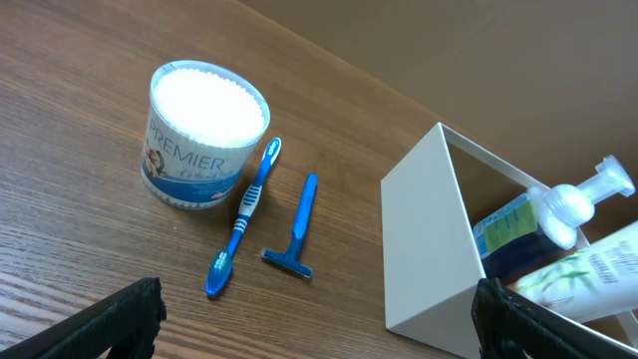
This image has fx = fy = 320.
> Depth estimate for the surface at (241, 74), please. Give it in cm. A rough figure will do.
Approximately 40cm
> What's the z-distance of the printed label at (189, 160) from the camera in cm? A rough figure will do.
Approximately 21cm
